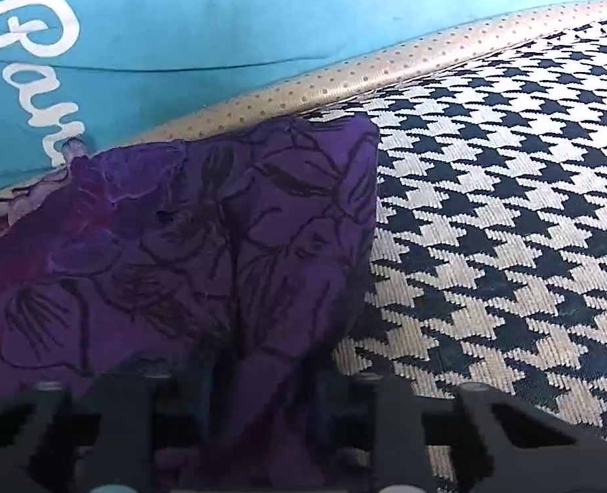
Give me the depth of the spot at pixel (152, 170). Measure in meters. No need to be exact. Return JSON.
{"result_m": 0.25}
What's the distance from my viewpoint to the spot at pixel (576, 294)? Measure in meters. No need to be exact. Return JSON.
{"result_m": 0.16}
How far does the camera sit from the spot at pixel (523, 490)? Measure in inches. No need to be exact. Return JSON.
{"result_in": 2}
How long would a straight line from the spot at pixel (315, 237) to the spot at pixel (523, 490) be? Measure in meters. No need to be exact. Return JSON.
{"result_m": 0.13}
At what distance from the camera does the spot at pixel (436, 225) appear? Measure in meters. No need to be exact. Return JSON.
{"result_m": 0.20}
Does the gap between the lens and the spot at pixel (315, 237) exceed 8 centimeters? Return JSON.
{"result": true}
